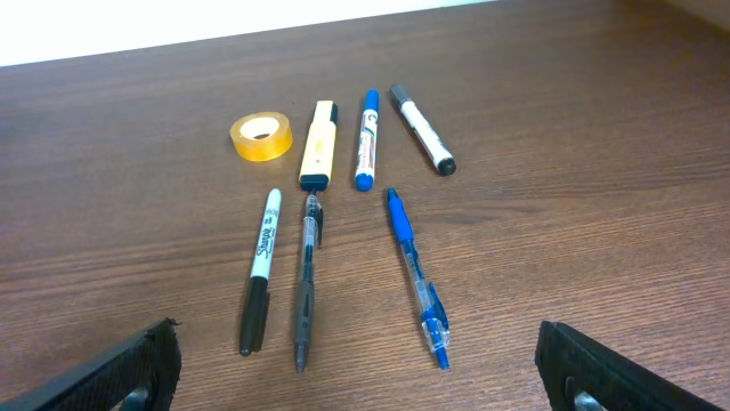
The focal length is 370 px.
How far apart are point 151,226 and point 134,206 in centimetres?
3.5

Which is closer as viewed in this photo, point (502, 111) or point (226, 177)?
point (226, 177)

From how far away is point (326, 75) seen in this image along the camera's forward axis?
1.470 ft

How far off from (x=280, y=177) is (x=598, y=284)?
256 mm

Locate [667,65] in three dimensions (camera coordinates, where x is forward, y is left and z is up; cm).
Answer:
(42.2, -35.3, 15.9)

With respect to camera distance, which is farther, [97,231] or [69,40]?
[69,40]

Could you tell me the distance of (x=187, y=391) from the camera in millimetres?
211

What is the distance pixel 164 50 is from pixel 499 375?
22.71 inches

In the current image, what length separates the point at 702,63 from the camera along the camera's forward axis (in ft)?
1.384

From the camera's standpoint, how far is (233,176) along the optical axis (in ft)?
1.095

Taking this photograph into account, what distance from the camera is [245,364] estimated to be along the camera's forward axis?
21.9cm

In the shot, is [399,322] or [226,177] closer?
[399,322]

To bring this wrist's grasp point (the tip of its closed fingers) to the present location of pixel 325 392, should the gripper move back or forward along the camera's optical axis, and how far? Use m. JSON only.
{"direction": "forward", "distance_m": 0.112}

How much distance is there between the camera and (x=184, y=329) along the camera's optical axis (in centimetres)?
23.6

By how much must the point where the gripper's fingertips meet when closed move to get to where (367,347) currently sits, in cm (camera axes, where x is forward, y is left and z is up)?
(12.7, -0.4, -5.1)

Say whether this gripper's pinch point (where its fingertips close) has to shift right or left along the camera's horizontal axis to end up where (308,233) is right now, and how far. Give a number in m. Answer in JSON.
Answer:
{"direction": "left", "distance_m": 0.039}

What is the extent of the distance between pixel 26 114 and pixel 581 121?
0.613 meters

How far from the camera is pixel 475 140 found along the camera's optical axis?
1.143 ft

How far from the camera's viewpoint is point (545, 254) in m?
0.260

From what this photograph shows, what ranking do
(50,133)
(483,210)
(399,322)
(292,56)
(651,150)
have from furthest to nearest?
(292,56), (50,133), (651,150), (483,210), (399,322)

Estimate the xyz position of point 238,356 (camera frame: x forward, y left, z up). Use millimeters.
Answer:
(223, 74, -92)

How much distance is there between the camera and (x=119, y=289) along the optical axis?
0.853ft

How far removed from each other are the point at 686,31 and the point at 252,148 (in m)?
0.567

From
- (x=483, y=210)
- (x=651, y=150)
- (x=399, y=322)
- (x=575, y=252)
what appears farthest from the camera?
(x=651, y=150)

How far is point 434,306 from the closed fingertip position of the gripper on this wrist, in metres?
0.145

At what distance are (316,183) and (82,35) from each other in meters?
0.468

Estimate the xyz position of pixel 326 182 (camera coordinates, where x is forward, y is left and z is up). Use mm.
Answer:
(307, 29, 18)
